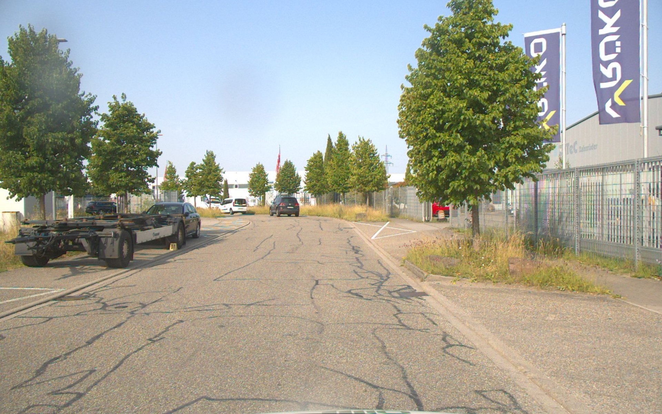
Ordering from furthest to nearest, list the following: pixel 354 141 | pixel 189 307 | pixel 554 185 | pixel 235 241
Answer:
1. pixel 354 141
2. pixel 235 241
3. pixel 554 185
4. pixel 189 307

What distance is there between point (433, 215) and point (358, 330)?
110 ft

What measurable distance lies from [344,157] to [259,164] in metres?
23.7

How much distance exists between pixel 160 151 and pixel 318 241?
26.2ft

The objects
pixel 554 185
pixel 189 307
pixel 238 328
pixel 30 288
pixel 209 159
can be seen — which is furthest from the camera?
pixel 209 159

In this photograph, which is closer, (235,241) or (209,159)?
(235,241)

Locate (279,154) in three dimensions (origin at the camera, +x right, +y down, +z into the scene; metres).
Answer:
(-7.07, -5.81, 68.67)

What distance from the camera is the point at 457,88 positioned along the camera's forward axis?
10.9m

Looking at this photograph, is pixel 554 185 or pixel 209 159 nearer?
pixel 554 185

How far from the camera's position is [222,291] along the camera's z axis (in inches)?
392

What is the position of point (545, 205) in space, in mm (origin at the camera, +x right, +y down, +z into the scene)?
(5954, 58, 15875)

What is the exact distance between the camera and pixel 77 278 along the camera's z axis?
1208 cm

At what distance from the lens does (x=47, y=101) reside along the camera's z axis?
1565 centimetres

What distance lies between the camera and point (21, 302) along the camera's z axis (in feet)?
30.3

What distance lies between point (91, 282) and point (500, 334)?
8.68 metres

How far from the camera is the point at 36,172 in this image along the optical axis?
15.8 metres

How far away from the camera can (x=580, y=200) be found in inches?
535

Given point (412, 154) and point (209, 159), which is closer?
point (412, 154)

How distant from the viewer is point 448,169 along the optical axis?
11.0 meters

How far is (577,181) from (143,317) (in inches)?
399

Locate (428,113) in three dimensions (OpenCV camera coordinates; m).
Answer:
(1.87, -1.75, 11.36)

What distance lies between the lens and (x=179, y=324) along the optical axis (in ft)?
23.8

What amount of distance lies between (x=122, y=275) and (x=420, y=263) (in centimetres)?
687
